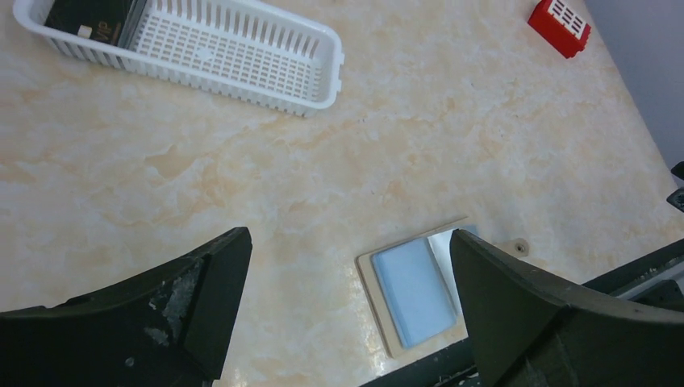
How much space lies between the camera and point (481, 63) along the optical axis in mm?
516

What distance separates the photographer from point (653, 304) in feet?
1.59

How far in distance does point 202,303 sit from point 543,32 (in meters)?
0.69

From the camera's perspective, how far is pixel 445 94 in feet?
1.54

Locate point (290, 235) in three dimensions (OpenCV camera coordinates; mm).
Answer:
(-55, 40, 340)

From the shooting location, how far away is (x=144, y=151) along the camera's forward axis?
1.033ft

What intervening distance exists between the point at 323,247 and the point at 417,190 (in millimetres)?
135

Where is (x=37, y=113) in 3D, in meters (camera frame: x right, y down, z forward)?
(-0.264, -0.069, 0.293)

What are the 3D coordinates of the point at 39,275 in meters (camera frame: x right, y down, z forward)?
(-0.235, 0.062, 0.262)

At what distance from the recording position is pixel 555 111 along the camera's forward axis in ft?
1.78

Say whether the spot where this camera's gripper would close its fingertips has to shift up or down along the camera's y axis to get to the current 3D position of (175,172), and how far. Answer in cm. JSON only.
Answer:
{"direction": "up", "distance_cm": 3.8}

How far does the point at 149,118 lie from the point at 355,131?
0.687 feet

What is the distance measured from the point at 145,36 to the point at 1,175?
17.4cm

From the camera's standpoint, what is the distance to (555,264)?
0.45m

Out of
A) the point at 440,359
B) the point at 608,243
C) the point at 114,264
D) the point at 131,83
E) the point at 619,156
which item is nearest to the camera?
the point at 114,264

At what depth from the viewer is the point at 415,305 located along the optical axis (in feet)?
1.15

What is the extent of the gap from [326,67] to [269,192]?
0.509ft

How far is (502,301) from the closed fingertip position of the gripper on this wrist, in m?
0.07

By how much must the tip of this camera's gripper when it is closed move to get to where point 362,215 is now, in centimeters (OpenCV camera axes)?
(1.6, 0.4, 22.3)

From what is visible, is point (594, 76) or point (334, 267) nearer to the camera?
point (334, 267)

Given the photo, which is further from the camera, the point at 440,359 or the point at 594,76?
the point at 594,76

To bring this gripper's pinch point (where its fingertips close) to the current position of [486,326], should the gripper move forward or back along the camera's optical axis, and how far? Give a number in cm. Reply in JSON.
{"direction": "back", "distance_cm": 4.0}

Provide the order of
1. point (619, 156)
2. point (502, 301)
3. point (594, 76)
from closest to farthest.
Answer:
point (502, 301), point (619, 156), point (594, 76)

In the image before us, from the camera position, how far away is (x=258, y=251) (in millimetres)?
324

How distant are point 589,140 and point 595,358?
61.1cm

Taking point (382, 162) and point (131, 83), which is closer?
point (131, 83)

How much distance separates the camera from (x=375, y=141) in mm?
407
